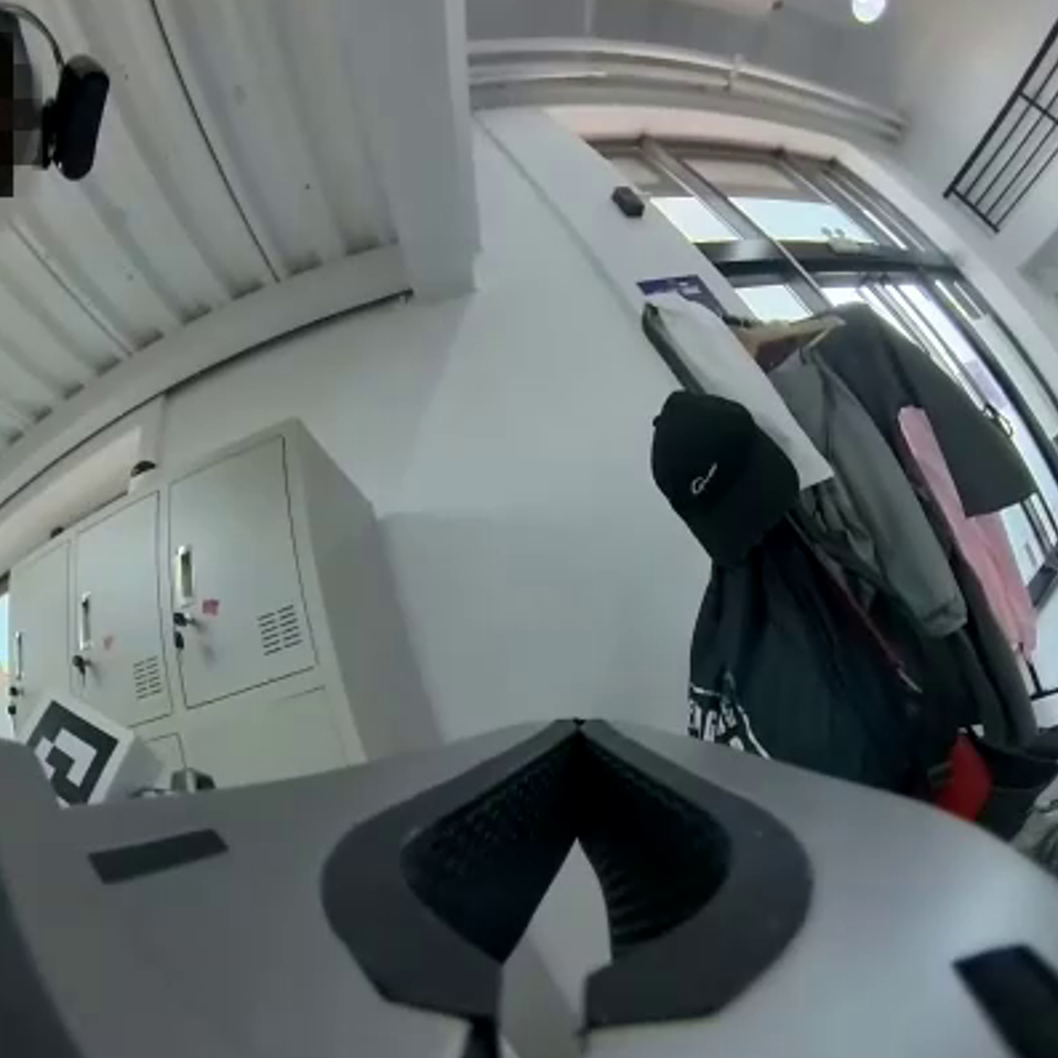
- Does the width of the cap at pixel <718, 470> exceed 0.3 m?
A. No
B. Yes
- A. No
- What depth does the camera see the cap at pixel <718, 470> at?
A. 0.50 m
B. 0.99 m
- A. 0.50 m
